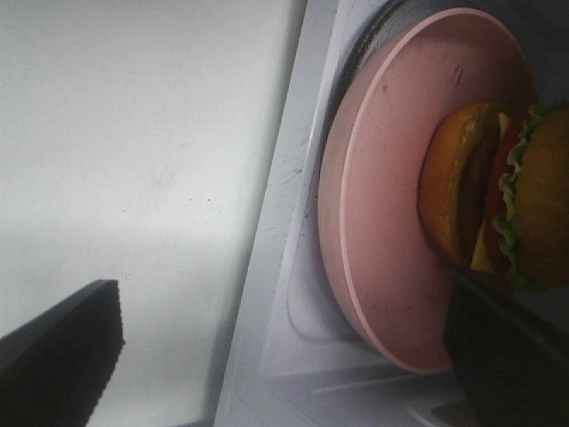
Compared with the fingertips, the pink plate at (381, 177) sits off to the side by 6.2 centimetres right.
In the gripper's forward direction, the gap from the tips to the pink plate at (381, 177) measures 15.3 centimetres.
Measured from the fingertips, the burger at (498, 201) is 16.9 centimetres away.
